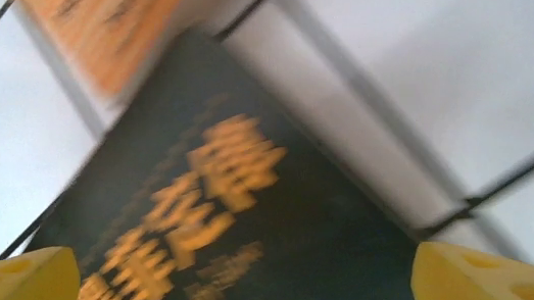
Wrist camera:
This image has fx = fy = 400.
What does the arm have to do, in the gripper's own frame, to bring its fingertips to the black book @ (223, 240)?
Left by 0.7 cm, down by 2.9 cm, forward by 4.0 cm.
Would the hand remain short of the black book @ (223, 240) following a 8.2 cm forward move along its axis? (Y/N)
N.
